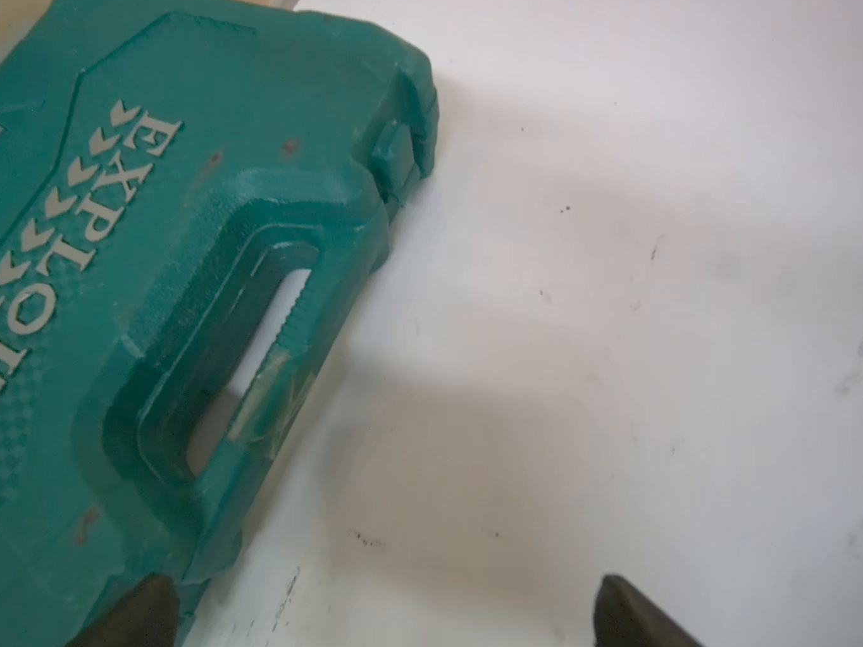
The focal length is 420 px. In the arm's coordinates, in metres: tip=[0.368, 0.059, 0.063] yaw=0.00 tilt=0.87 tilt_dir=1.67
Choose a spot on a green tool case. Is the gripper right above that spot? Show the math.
Green tool case: at (42, 310)
Spot straight below the gripper: (404, 581)
Error right in the image ≈ -0.115 m
Error up in the image ≈ 0.078 m
Image right, in the arm's axes = (cos(yaw), sin(yaw)) = (cos(0.00), sin(0.00)) = (1.000, 0.000)
Image up, in the arm's axes = (-sin(yaw), cos(yaw)) = (0.000, 1.000)
Move = error right * image right + error up * image up = -0.115 * (1.000, 0.000) + 0.078 * (0.000, 1.000) = (-0.115, 0.078) m
Target = tip + move = (0.368, 0.059) + (-0.115, 0.078) = (0.253, 0.137) m
Distance to move = sqrt((-0.115)^2 + 0.078^2) = 0.139 m
Lined up (within 0.02 m)? 0.139 >= 0.02, so no
